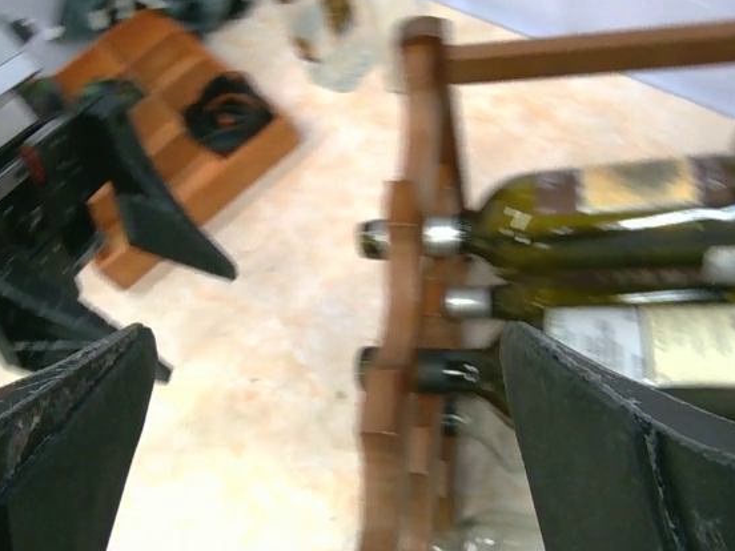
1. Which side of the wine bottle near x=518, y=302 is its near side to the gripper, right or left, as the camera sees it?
left
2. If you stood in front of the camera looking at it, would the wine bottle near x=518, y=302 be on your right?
no
